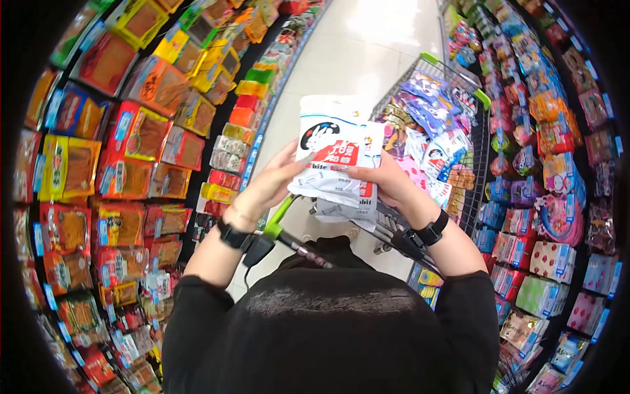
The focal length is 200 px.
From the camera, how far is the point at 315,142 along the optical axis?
0.301m

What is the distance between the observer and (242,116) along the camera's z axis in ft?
3.837

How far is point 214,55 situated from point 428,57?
1055 mm

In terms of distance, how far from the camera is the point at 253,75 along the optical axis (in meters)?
1.168

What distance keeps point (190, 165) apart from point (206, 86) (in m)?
0.432

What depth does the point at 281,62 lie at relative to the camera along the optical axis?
4.093 feet

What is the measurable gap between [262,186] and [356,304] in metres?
0.216

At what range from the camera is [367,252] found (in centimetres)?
132.8

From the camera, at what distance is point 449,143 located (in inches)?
26.67

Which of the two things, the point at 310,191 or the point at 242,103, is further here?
the point at 242,103

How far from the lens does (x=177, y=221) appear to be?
3.127 ft

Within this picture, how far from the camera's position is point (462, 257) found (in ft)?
0.921

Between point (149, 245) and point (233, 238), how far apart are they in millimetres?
840

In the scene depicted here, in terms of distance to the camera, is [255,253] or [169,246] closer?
[255,253]

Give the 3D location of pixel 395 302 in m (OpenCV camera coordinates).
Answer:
(0.098, 0.130, 0.229)

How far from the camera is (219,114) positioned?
3.638 ft

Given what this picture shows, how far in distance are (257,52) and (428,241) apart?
161.3 cm

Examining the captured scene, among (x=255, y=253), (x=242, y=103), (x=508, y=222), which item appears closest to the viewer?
(x=255, y=253)

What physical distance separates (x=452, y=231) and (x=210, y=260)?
410 millimetres

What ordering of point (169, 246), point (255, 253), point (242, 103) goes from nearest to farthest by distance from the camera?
point (255, 253) → point (169, 246) → point (242, 103)

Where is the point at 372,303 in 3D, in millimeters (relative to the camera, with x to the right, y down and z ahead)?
(66, 128, 230)

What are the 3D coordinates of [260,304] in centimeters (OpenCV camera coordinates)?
(-7.8, 12.9, 22.5)
